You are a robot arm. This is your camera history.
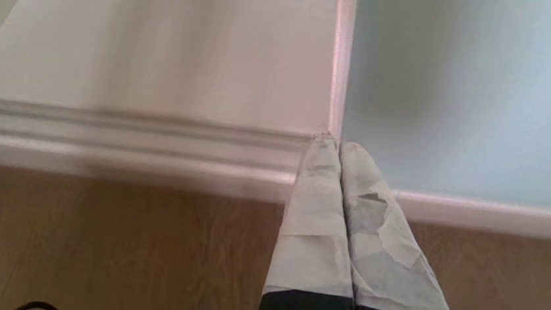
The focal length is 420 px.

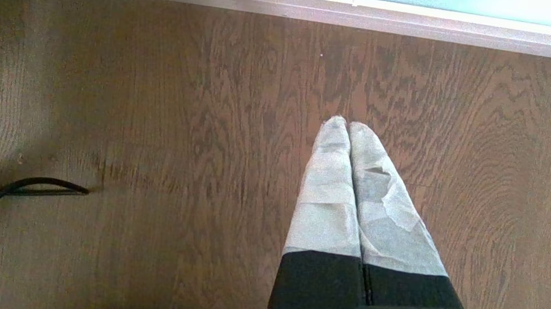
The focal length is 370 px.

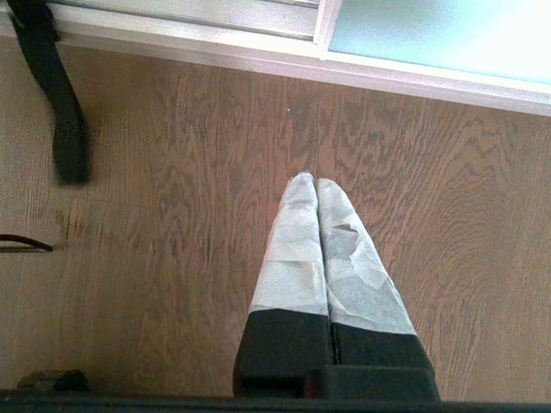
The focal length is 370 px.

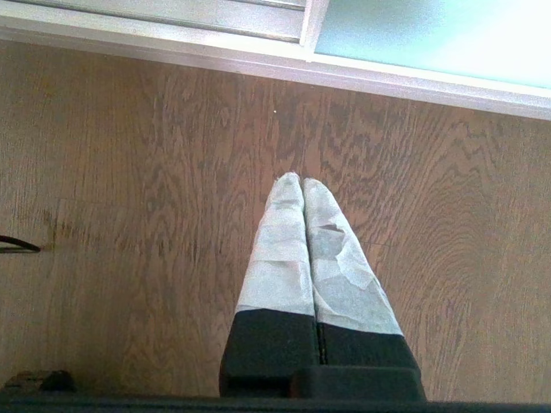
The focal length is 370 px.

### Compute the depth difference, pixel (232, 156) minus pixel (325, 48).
10.9 cm.

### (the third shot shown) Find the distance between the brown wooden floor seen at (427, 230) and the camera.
53.3 cm.

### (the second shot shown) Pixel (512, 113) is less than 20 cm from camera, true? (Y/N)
N.

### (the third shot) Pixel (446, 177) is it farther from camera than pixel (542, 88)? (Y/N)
Y.

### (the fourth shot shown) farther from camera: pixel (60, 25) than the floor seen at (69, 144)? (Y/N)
N.

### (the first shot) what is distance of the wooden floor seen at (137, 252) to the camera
69.9 cm.

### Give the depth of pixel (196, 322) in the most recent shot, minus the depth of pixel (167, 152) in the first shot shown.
-16.3 cm.

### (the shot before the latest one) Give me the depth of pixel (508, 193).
52.8 cm.

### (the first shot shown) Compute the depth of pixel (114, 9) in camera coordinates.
85.8 cm.

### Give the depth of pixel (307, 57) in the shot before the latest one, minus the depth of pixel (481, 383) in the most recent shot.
-10.7 cm.

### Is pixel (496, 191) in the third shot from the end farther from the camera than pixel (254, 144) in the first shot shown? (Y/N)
N.

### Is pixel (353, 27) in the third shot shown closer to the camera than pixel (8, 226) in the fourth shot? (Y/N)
Y.

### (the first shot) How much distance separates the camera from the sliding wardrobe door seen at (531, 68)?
38.2 cm.

